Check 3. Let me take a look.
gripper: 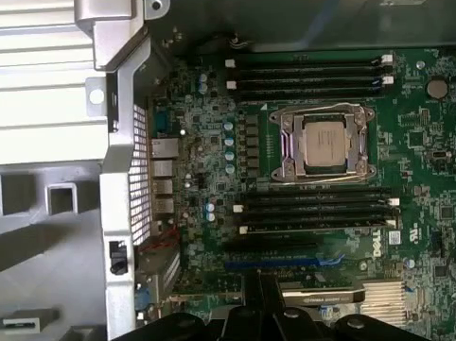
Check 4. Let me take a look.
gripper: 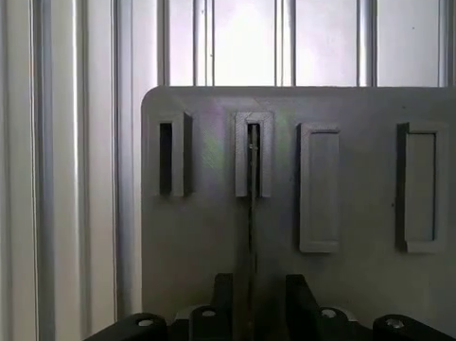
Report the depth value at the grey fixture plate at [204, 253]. around 17.5 centimetres
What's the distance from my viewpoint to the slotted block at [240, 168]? around 15.5 centimetres
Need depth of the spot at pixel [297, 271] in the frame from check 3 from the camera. around 33.6 centimetres
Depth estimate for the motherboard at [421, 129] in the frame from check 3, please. around 35.8 centimetres
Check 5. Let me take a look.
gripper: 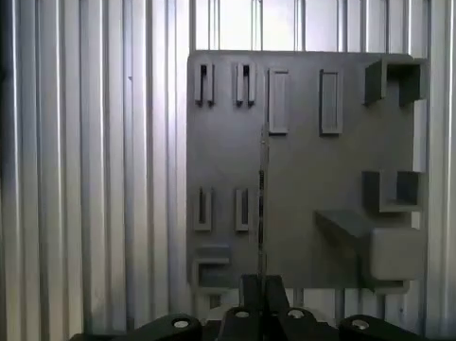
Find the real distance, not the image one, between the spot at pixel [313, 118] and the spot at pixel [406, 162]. around 9.6 centimetres
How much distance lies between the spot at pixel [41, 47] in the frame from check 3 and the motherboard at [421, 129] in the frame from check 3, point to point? around 39.4 centimetres
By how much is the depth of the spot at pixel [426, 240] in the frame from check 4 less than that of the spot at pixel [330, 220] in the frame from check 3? 19.5 centimetres
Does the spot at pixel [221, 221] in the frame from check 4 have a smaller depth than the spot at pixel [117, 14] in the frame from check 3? yes
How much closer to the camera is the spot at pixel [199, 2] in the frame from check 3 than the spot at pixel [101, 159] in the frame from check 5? 11.2 centimetres
